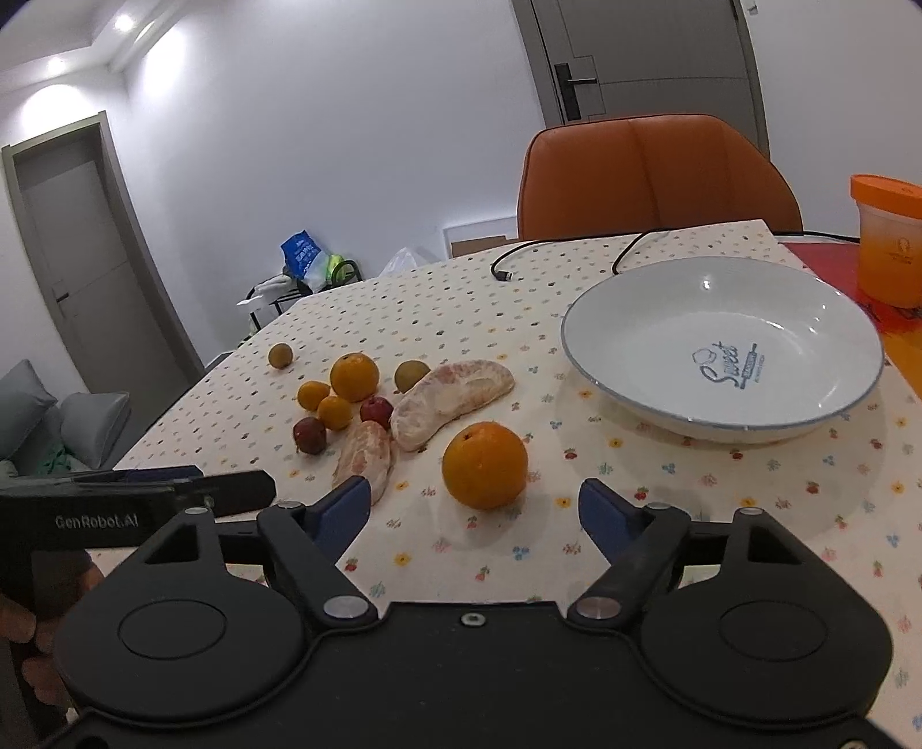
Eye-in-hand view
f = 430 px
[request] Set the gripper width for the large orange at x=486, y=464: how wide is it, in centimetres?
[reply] I'd estimate 4.1 cm.
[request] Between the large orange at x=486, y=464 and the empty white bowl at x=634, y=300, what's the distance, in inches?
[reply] The distance is about 7.2 in.
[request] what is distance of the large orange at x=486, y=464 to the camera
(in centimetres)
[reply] Looks like 19.4 cm.
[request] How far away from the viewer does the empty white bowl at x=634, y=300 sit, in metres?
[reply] The depth is 0.299 m.
